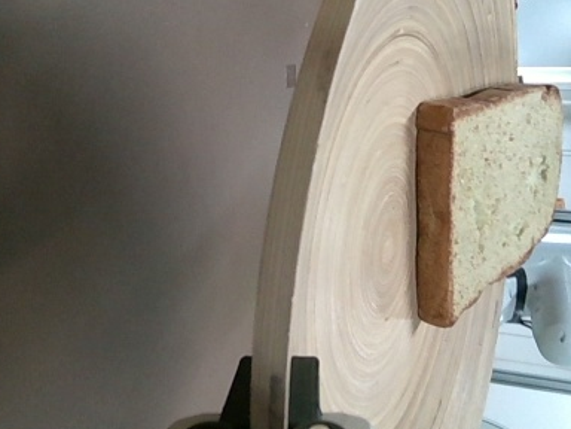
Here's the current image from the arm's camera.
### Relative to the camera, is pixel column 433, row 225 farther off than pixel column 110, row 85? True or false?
false

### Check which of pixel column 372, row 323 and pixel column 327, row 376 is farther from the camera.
pixel column 372, row 323

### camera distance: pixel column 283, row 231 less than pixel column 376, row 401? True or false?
true

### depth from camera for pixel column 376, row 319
26.0 centimetres

